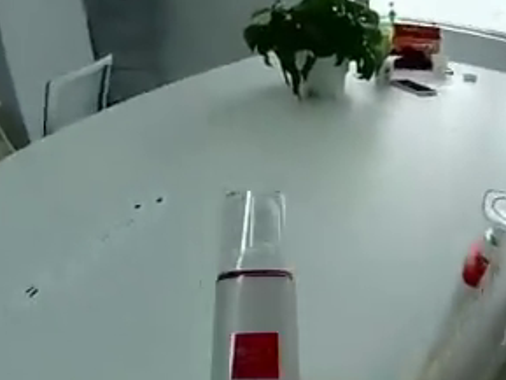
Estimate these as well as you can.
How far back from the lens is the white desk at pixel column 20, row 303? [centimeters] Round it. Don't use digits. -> Thirty-eight centimetres
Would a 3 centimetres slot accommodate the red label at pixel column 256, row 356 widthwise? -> Yes
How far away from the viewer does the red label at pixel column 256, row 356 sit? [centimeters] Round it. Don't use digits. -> Ten centimetres
